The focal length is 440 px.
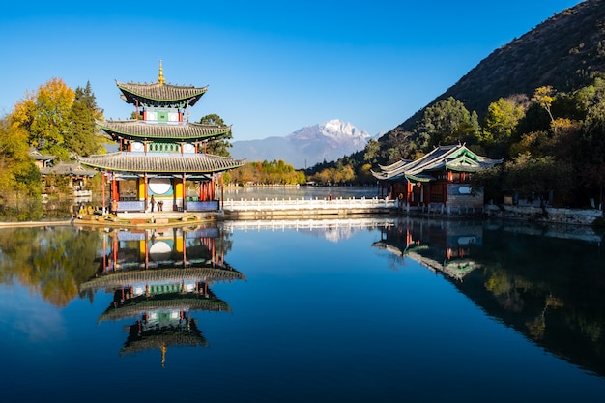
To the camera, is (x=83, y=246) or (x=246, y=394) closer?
(x=246, y=394)

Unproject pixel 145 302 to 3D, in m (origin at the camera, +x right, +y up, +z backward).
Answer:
(-4.37, -2.80, -12.27)

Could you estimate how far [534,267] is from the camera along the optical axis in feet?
55.6

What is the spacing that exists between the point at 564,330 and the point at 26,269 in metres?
17.0

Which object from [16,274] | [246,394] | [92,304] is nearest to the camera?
[246,394]

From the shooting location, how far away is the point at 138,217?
29391mm

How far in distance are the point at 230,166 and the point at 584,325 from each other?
25.2m

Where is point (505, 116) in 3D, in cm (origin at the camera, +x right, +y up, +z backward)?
(2528, 1057, -5478)

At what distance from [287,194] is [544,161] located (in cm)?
5113

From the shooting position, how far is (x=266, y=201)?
3688cm

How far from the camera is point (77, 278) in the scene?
1471 cm

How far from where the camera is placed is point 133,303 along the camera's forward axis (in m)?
12.1

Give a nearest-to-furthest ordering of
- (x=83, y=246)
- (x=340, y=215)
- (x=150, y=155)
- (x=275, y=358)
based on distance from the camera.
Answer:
(x=275, y=358) < (x=83, y=246) < (x=150, y=155) < (x=340, y=215)

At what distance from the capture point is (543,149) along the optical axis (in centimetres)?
3316

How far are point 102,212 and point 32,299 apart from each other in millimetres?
18337

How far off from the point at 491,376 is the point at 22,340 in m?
9.51

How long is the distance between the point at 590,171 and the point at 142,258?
87.5ft

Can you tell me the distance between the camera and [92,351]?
352 inches

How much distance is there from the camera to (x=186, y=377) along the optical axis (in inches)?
306

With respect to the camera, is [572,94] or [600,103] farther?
[572,94]

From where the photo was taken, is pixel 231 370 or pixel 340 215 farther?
pixel 340 215

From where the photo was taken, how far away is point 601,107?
3038 cm

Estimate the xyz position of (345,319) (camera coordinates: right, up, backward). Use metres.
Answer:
(1.06, -2.92, -10.91)
